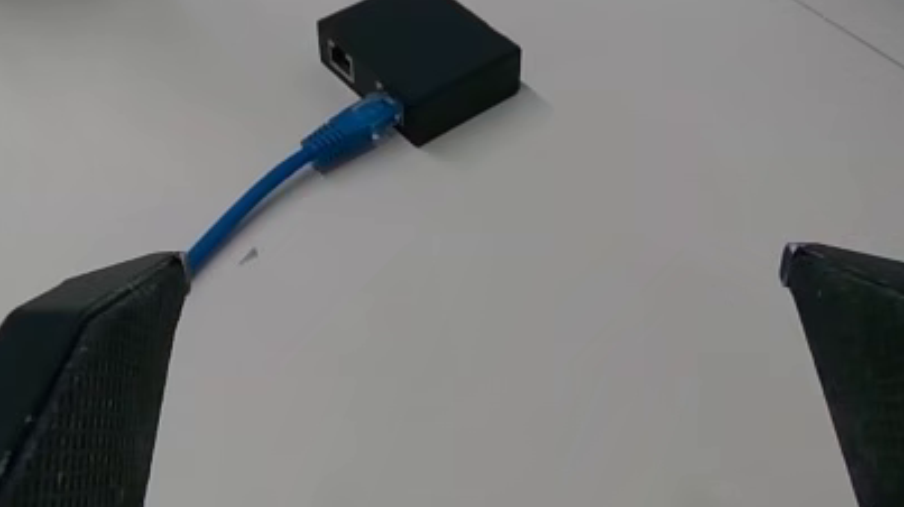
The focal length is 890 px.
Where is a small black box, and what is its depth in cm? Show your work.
Location: (407, 41)
Edge pixels: (362, 2), (482, 110)
Apparent size = √((482 - 362)² + (110 - 2)²) = 161 px
Physical size ≈ 5.5 cm
Depth = focal length · physical size / apparent size = 890 · 5.5 / 161 = 30.4 cm
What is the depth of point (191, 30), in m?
0.327
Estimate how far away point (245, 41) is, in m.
0.323
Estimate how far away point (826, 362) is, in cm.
9.4
